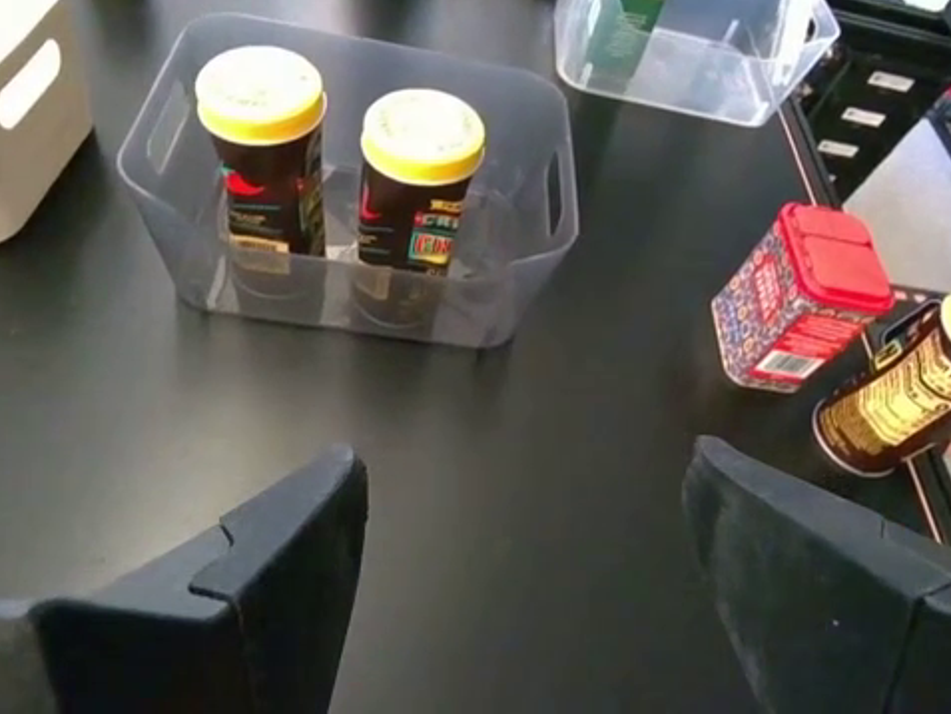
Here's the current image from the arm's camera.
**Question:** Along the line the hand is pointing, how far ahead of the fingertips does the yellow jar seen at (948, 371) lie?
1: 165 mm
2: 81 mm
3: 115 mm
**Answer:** 1: 165 mm

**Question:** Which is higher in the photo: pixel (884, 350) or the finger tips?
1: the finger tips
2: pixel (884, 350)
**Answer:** 2: pixel (884, 350)

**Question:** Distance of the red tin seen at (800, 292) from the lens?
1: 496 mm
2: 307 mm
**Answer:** 2: 307 mm

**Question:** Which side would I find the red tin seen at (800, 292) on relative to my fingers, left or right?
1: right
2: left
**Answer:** 1: right

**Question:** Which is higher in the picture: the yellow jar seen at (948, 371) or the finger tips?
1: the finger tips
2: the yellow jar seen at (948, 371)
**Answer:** 2: the yellow jar seen at (948, 371)

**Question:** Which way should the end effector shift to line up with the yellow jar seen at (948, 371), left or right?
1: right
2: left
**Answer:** 1: right

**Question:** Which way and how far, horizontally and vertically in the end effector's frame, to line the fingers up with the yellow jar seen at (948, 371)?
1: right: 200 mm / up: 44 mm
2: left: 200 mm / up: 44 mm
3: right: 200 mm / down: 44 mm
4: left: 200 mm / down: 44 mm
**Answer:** 3: right: 200 mm / down: 44 mm

